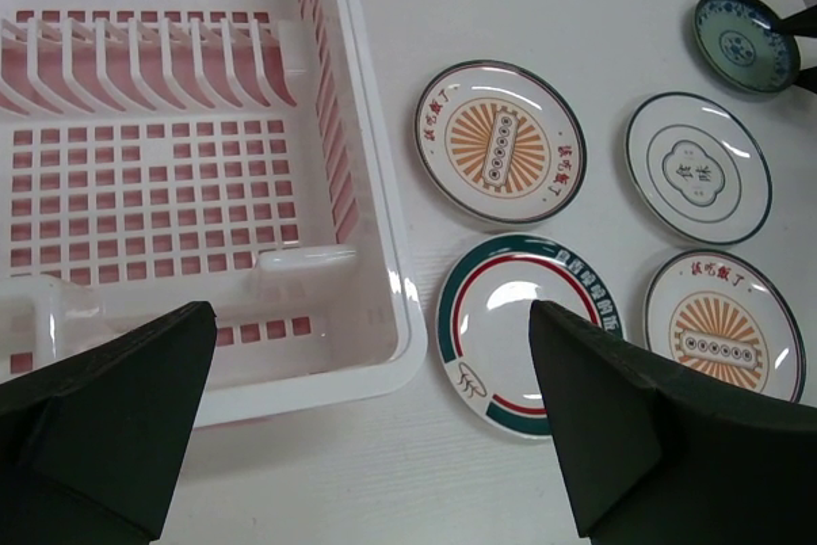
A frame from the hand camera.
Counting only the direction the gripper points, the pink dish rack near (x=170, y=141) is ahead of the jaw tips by 27.2 centimeters.
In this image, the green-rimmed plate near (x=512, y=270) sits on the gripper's right.
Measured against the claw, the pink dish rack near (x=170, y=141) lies left.
